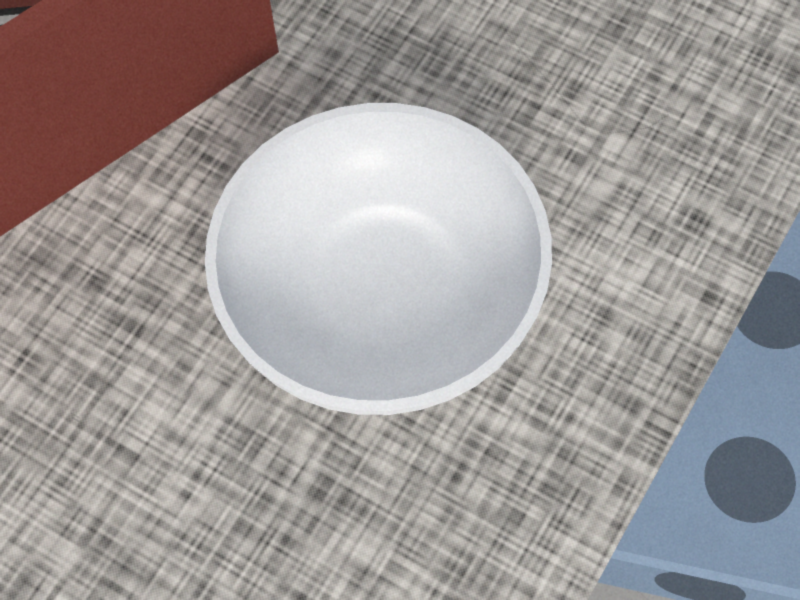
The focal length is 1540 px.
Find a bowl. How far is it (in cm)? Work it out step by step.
Position in the image: (378, 258)
Endpoints: (205, 259), (551, 259)
Size in pixels = 551 - 205 = 346 px
True size ≈ 9.6 cm
Depth = focal length · true size / size in pixels = 1540 · 9.6 / 346 = 42.7 cm
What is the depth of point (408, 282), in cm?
45.0
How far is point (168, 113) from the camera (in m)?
0.476
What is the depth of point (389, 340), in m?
0.442
